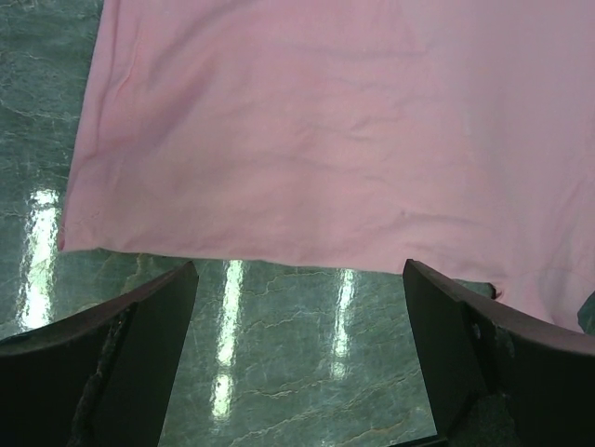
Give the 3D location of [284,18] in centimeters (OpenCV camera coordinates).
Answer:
(-1.4, -15.0, 26.3)

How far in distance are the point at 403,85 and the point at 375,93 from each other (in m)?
0.03

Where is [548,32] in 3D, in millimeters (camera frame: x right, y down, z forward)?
(282, -222, 415)

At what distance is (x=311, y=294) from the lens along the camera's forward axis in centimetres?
29.1

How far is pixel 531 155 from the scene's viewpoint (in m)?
0.41

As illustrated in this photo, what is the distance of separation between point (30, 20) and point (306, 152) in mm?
181

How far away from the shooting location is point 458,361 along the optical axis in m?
0.10

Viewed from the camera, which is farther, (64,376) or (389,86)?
(389,86)

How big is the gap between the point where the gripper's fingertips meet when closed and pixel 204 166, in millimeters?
127

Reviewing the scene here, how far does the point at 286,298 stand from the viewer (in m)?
0.28

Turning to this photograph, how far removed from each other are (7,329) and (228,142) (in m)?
0.17

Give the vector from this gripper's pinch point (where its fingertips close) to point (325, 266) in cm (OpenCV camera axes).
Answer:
(2.0, 1.5, 14.4)

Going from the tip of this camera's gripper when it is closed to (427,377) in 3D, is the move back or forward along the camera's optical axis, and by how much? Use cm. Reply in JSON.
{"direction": "back", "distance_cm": 2.6}

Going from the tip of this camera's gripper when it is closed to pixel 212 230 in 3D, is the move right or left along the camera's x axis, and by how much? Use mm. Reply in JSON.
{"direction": "left", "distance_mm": 60}

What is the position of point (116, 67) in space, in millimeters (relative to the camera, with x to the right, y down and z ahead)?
(-112, -94, 216)

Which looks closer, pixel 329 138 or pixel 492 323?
pixel 492 323

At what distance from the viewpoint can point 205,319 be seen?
0.829 ft

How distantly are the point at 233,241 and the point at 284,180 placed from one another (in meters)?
0.06

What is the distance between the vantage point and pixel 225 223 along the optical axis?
0.25m

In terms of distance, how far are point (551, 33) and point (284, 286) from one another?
1.402 feet

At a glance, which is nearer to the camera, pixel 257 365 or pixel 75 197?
pixel 75 197

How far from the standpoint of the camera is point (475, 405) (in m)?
0.09

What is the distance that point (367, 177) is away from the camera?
0.30 meters

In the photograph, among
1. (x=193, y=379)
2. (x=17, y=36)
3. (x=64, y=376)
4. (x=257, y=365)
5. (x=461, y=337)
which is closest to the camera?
(x=64, y=376)

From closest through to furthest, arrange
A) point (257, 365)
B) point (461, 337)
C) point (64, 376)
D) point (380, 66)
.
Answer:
point (64, 376) → point (461, 337) → point (257, 365) → point (380, 66)

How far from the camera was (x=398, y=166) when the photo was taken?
319 mm

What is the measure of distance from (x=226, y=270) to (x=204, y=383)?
81mm
